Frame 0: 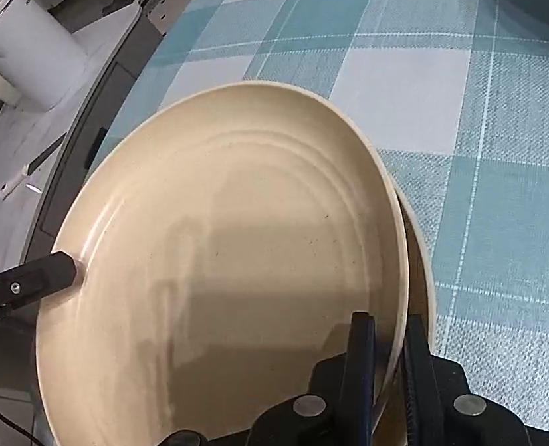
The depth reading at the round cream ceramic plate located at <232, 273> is 0.171 m.
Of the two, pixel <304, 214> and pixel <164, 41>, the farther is pixel <164, 41>.
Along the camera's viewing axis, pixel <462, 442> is 0.065 m out.
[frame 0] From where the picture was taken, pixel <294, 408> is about 0.078 m away.
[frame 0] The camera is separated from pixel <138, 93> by 0.332 m.
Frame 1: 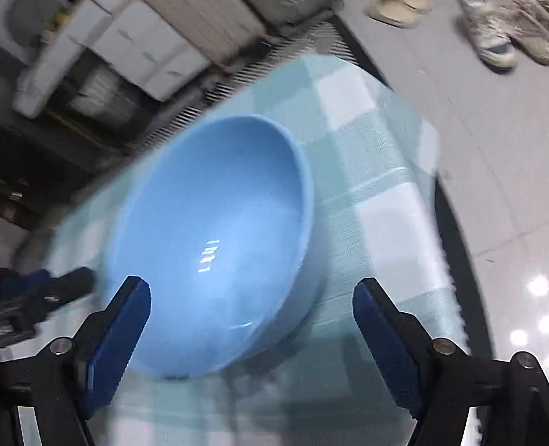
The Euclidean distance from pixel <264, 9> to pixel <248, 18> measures 0.081 m.
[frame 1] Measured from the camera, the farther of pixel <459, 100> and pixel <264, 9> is pixel <264, 9>.
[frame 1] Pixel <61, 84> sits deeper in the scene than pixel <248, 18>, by 0.277 m.
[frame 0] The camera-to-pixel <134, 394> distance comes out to 0.175 m.
